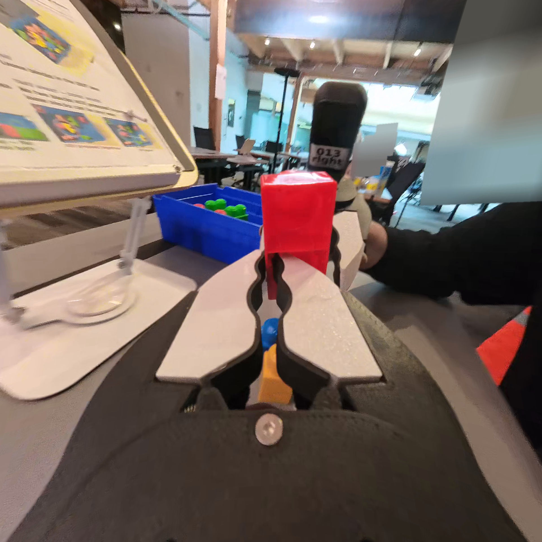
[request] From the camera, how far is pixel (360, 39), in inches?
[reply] 125.5 inches
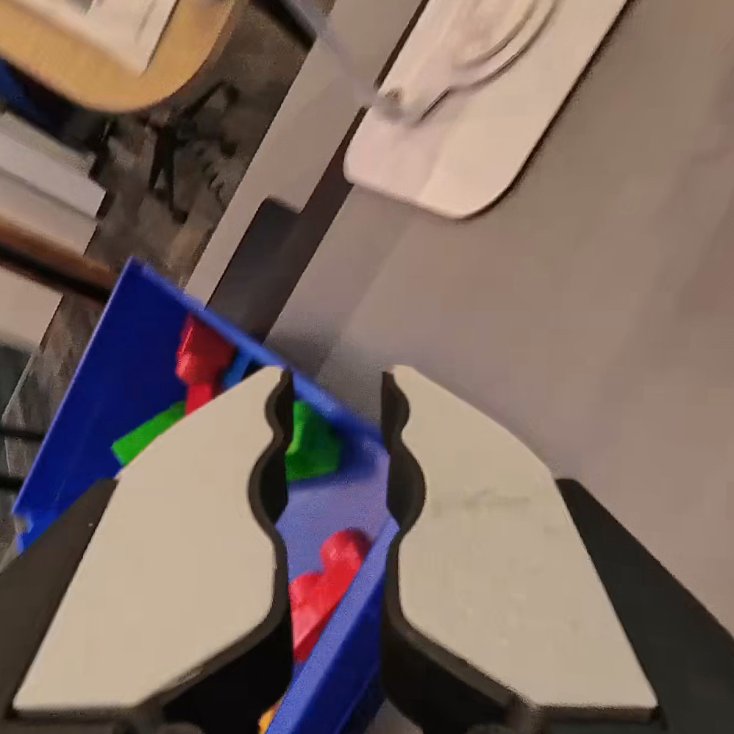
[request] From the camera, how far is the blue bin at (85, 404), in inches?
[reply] 16.6 inches
